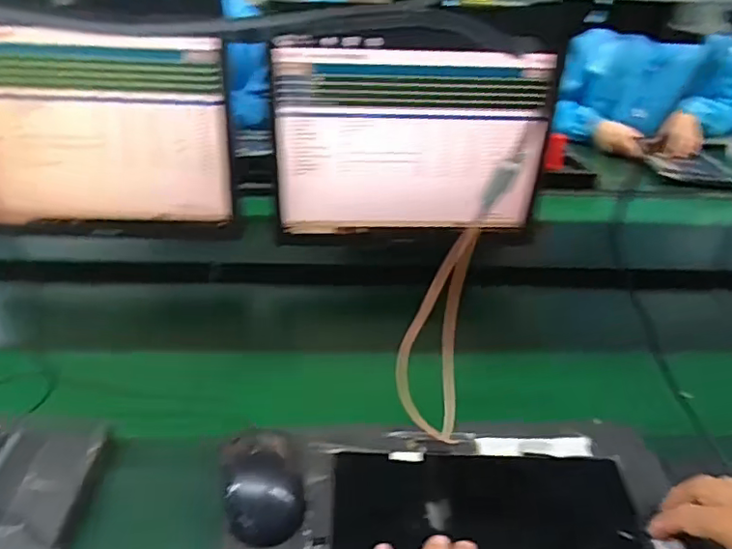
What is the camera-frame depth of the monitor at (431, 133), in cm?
76.9
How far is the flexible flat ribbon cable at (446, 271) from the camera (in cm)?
56.4
